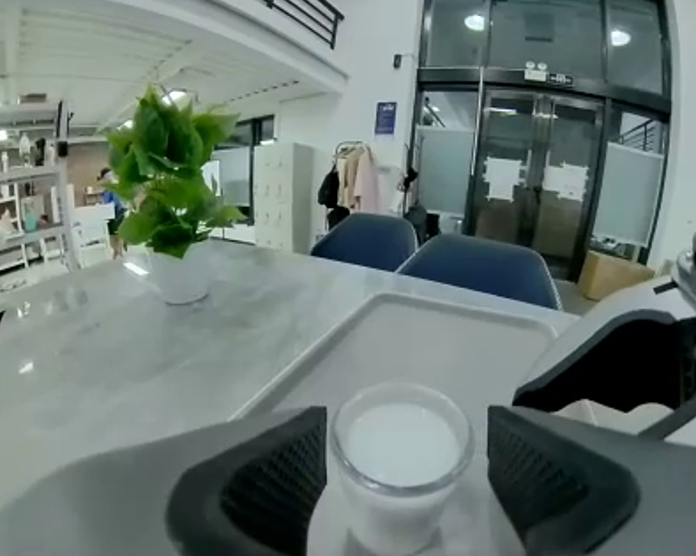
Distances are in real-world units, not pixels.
The direct distance between the spot at (461, 212) and the spot at (416, 150) works out to 1.11 m.
The estimated depth of the spot at (580, 187) from the camera is 2.47 m.
The segment joining the spot at (560, 255) and the spot at (580, 187) has a length of 0.94 m.
From where the picture was taken, the spot at (281, 233) is about 4.24 m away.
